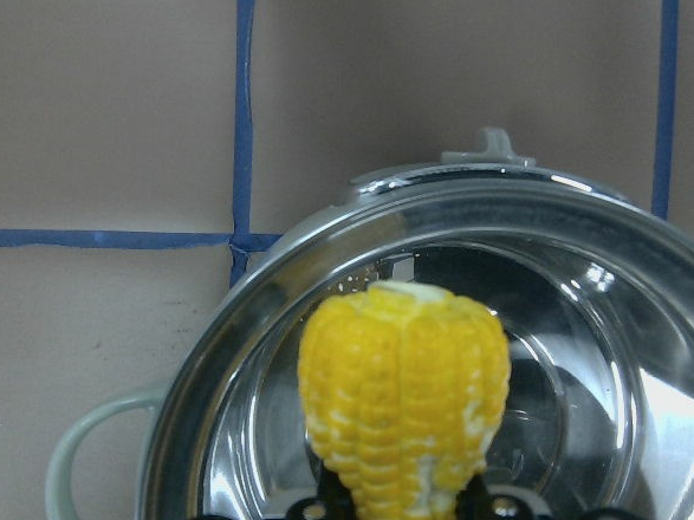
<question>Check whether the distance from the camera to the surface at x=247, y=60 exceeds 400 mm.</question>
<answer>No</answer>
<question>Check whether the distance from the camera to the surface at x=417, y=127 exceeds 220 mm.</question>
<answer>Yes</answer>
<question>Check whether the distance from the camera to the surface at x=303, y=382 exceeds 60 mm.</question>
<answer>Yes</answer>
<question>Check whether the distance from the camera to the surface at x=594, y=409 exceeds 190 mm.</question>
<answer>Yes</answer>
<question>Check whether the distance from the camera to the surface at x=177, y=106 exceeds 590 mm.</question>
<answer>No</answer>
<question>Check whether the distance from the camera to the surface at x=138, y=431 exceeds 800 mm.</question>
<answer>No</answer>
